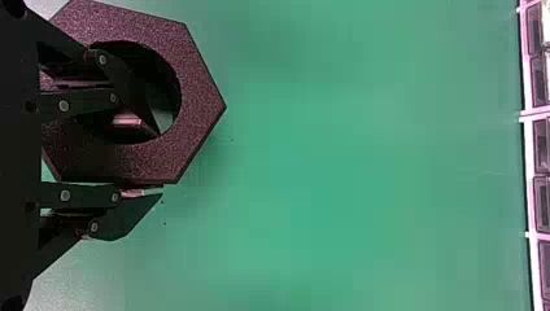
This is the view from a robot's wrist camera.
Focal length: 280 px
Say the depth of the surface at column 420, row 231. [meters]
Close to 0.317 m.
How far does the surface at column 318, row 141 sit from the surface at column 420, row 231? [meters]
roughly 0.160 m
Depth of the surface at column 367, row 103 from the viewer? [meters]
It's 0.312 m away.
Estimate the camera's range to the surface at column 515, row 39. [meters]
Maybe 0.394 m.
What's the depth to the surface at column 318, row 141? [meters]
Roughly 0.291 m.
